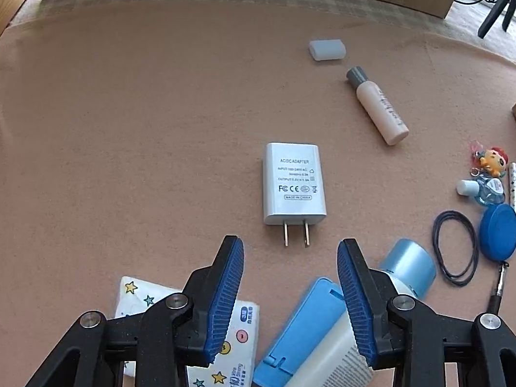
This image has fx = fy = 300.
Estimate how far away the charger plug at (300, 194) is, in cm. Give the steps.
True size ≈ 3.6 cm
Endpoints: (263, 194), (324, 194)
Size in pixels = 324 - 263 = 61 px
Distance = focal length * true size / size in pixels = 300 * 3.6 / 61 = 17.7 cm
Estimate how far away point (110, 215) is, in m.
0.16
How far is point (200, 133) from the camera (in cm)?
19.9
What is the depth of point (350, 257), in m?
0.10
